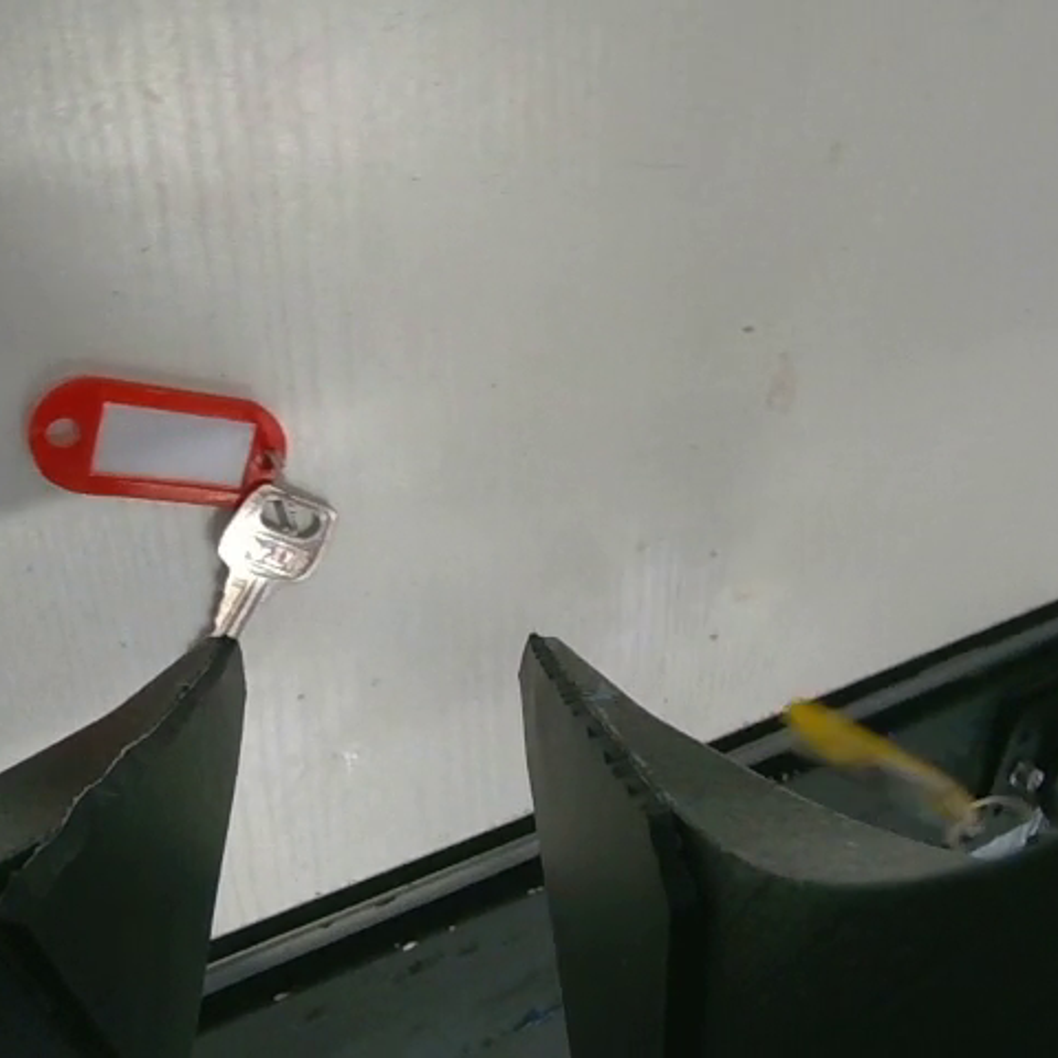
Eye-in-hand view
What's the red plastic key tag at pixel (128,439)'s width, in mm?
22 mm

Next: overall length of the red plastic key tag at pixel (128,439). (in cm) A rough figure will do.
5 cm

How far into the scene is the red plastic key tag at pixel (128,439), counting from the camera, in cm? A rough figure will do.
17 cm

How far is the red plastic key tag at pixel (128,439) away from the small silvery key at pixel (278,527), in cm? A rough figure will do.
4 cm

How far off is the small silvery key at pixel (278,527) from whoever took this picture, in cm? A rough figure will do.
20 cm

